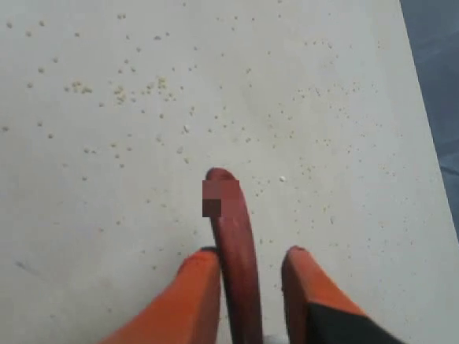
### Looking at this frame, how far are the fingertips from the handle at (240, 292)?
0.009 meters

